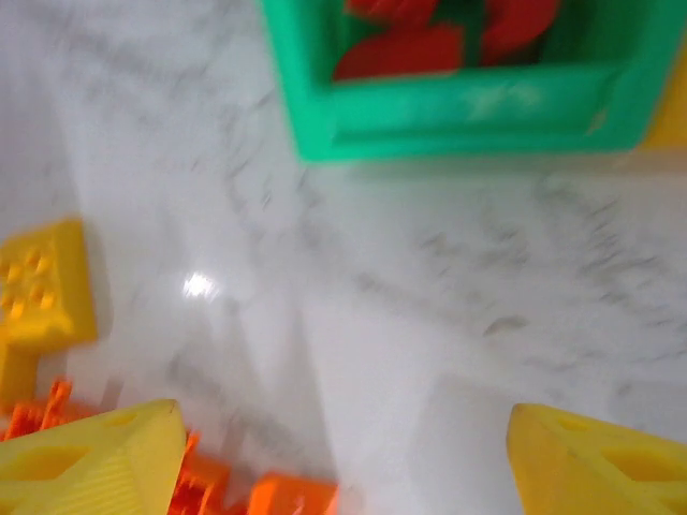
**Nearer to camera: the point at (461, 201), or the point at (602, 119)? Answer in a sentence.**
Of the point at (461, 201) and the point at (602, 119), the camera is closer to the point at (602, 119).

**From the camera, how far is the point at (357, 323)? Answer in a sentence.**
The estimated depth of the point at (357, 323) from the camera is 18.0 centimetres.

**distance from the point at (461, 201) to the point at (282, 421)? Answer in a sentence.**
The point at (461, 201) and the point at (282, 421) sit about 12.1 centimetres from each other.

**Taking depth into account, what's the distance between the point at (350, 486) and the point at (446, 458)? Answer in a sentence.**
In the real scene, the point at (350, 486) and the point at (446, 458) are separated by 4.1 centimetres, point to point.

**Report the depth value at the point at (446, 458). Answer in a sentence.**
The photo places the point at (446, 458) at a depth of 16.8 centimetres.

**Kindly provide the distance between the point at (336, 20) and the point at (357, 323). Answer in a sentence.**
The distance from the point at (336, 20) to the point at (357, 323) is 12.2 centimetres.

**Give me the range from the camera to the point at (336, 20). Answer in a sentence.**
Measured from the camera, the point at (336, 20) is 16.4 centimetres away.

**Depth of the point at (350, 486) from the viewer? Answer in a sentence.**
The point at (350, 486) has a depth from the camera of 17.3 centimetres.

